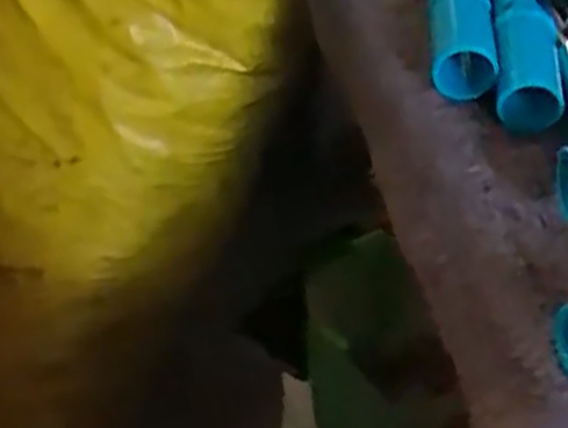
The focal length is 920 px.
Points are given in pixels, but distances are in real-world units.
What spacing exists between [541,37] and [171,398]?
51.2 cm

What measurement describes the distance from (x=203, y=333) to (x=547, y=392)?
0.510 metres

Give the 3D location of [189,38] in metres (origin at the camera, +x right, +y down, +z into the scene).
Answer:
(-0.062, -0.115, 0.598)

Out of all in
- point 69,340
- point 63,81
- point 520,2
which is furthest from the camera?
point 69,340

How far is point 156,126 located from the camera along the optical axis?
2.083ft

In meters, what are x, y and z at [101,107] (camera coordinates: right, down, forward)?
(-0.124, -0.072, 0.623)

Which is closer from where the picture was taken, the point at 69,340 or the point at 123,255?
the point at 123,255

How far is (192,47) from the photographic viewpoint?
23.66 inches

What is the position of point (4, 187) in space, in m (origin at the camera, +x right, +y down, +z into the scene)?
(-0.214, -0.020, 0.708)

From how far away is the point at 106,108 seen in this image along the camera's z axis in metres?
0.622

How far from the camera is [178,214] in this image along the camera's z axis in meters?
0.683

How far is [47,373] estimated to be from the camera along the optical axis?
814 millimetres

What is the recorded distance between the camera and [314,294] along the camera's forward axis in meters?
0.641

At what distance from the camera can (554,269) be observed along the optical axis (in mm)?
368

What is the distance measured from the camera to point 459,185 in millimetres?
381

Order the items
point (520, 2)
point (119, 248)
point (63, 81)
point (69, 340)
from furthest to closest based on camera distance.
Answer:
point (69, 340), point (119, 248), point (63, 81), point (520, 2)

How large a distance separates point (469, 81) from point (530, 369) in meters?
0.156

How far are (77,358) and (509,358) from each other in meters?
0.527

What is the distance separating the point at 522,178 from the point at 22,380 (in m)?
0.573

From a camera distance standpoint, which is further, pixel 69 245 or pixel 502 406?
pixel 69 245

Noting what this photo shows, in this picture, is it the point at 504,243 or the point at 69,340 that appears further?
the point at 69,340

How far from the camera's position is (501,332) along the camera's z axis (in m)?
0.346

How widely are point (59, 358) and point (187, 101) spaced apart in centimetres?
28.8
